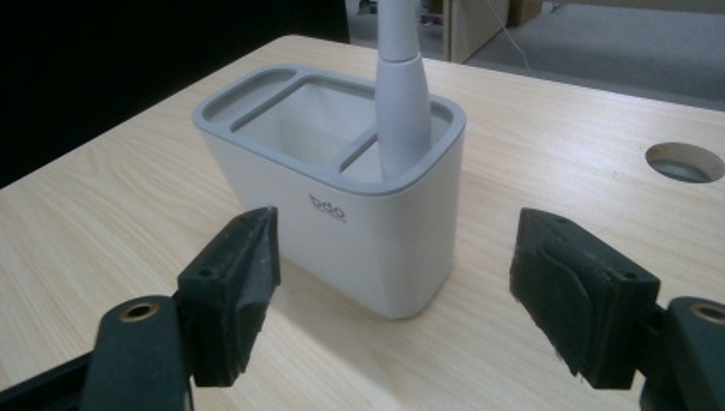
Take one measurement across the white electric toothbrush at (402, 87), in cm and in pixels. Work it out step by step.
Real span ≈ 2.0 cm
Opposite edges: (376, 90), (427, 86)
Span in the image = √((427 − 376)² + (90 − 86)²) = 51 px
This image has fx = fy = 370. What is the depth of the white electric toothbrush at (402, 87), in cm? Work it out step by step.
Depth = focal length × real span / span in the image = 370 × 2.0 / 51 = 14.5 cm
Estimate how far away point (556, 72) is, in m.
1.46
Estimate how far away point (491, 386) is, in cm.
19.5
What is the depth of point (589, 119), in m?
0.34
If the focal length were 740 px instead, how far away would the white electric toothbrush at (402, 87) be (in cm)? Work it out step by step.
Depth = focal length × real span / span in the image = 740 × 2.0 / 51 = 29.0 cm
